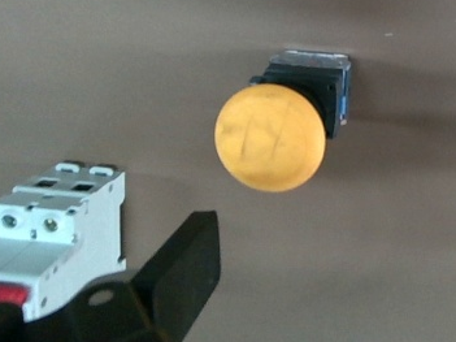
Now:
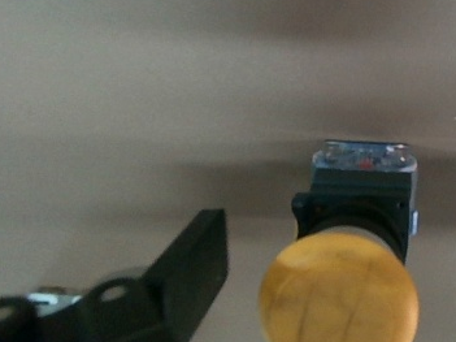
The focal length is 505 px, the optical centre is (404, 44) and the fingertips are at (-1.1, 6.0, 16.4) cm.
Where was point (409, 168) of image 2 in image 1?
[343, 67]
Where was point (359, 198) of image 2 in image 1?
[299, 81]
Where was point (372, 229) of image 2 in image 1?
[304, 95]
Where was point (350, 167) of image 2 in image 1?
[297, 64]
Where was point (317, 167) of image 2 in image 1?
[272, 62]
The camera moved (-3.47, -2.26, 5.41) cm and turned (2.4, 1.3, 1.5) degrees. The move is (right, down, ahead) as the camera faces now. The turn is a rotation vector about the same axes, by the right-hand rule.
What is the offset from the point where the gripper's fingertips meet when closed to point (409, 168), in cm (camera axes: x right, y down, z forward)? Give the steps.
Same point in image 1: (343, 67)
Lens distortion: small
Corrected for the turn = (343, 67) rotated by (-2.4, -1.3, -1.5) degrees = (332, 90)
Shift in y = 90 − 168 = -78 px
Pixels from centre = 90 − 44 = 46 px
Depth = (focal length × move down − pixels from centre × move ahead) / shift = (505 × (-2.26) − 46 × 5.41) / (-78) = (-1141.3 − 248.86) / (-78) = -1390.16 / (-78) = 17.8 cm
Right of the camera = (x − centre x) × depth / focal length = (409 − 404) × 17.8 / 505 = 0.2 cm
Down from the camera = (y − centre y) × depth / focal length = (168 − 44) × 17.8 / 505 = 4.4 cm
From the fingertips = (right, down, depth) − fingertips = (0.2, 4.4, 17.8) − (-1.1, 6.0, 16.4) = (1.3, -1.6, 1.4) cm
Between the fingers? no
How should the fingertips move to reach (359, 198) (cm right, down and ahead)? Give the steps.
Same point in image 1: (299, 81)
Lens distortion: small
Corrected for the turn = (299, 81) rotated by (-2.4, -1.3, -1.5) degrees = (288, 105)
Shift in y = 105 − 198 = -93 px
Pixels from centre = 105 − 44 = 61 px
Depth = (focal length × move down − pixels from centre × move ahead) / shift = (505 × (-2.26) − 61 × 5.41) / (-93) = (-1141.3 − 330.01) / (-93) = -1471.31 / (-93) = 15.8 cm
Right of the camera = (x − centre x) × depth / focal length = (359 − 404) × 15.8 / 505 = -1.4 cm
Down from the camera = (y − centre y) × depth / focal length = (198 − 44) × 15.8 / 505 = 4.8 cm
From the fingertips = (right, down, depth) − fingertips = (-1.4, 4.8, 15.8) − (-1.1, 6.0, 16.4) = (-0.3, -1.2, -0.6) cm
Between the fingers? maybe
